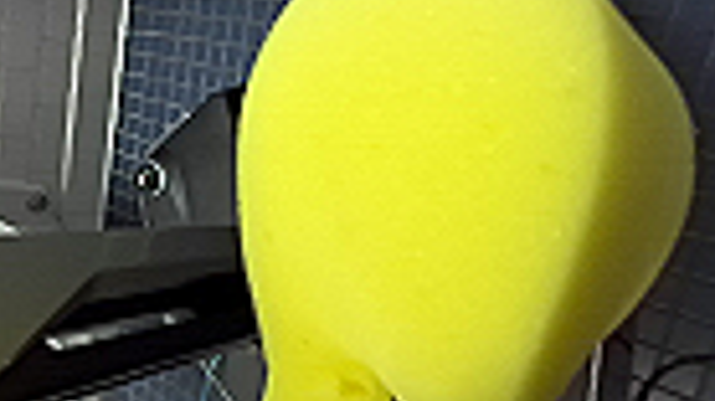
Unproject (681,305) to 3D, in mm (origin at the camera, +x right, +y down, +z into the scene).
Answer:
(426, 138, 589)

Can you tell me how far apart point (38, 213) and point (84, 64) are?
1.198ft

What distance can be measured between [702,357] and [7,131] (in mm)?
1332

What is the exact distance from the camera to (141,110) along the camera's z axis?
1062 mm

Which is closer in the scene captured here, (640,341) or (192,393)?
(640,341)

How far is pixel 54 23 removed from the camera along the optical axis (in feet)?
3.220

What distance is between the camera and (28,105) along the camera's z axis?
3.272ft

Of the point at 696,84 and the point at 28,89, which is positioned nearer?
the point at 696,84

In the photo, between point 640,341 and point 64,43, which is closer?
point 640,341

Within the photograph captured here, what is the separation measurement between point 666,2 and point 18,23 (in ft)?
3.900

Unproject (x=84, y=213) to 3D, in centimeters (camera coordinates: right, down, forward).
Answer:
(-68.8, 3.2, 113.2)

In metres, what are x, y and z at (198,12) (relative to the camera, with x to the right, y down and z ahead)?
(-0.340, -0.402, 0.948)

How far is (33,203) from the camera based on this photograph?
3.371 ft

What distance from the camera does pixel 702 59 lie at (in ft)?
1.836

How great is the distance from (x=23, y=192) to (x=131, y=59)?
1.291 feet

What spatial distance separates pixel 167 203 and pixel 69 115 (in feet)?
2.047

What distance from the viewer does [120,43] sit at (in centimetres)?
108.4

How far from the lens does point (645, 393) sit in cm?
60.9

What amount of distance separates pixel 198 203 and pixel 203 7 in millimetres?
546

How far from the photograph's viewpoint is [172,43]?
0.993m

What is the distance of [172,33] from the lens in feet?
3.251
